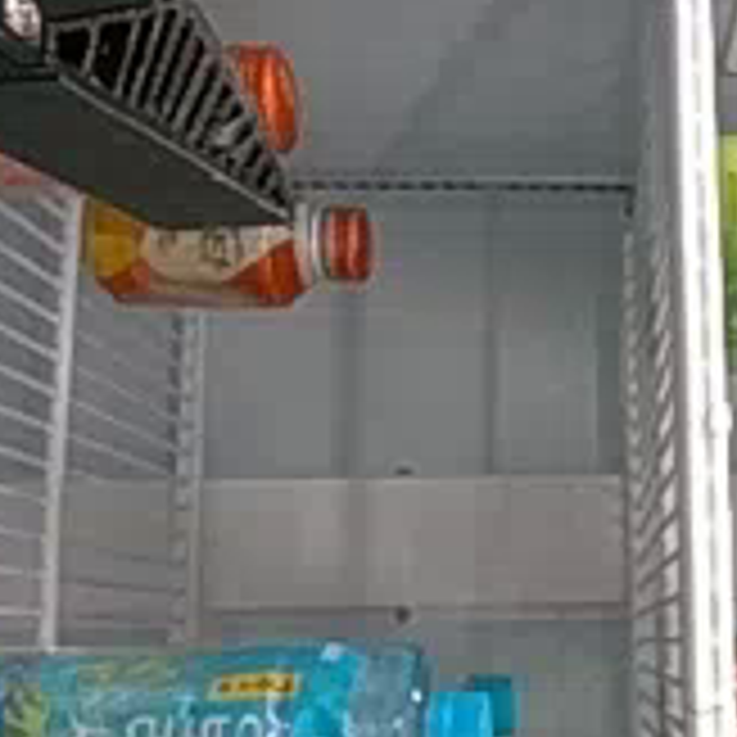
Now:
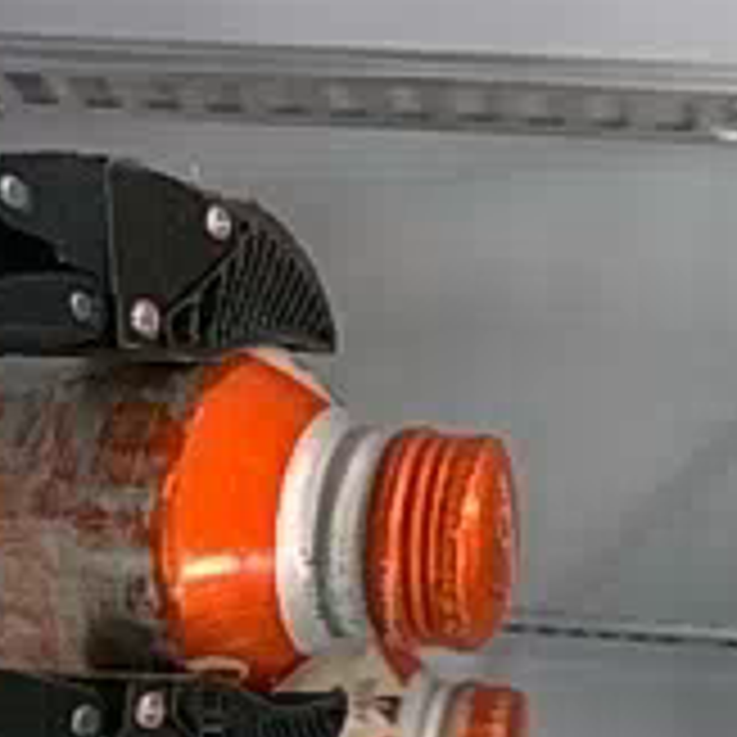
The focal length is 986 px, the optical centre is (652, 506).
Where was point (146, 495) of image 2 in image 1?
hidden
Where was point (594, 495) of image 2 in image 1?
[395, 80]
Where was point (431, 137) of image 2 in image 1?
out of view
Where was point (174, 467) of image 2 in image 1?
hidden
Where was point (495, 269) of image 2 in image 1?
out of view
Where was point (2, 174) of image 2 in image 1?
out of view
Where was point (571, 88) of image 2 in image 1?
out of view
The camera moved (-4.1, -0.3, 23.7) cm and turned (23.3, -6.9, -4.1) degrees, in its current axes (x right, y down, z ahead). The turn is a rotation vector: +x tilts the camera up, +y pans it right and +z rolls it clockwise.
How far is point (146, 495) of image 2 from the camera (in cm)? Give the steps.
Match in image 1: hidden, so can't triangulate
Estimated depth ≈ 15.3 cm
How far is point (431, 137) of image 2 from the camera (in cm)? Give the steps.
Match in image 1: out of view, so can't triangulate
Estimated depth ≈ 21.9 cm
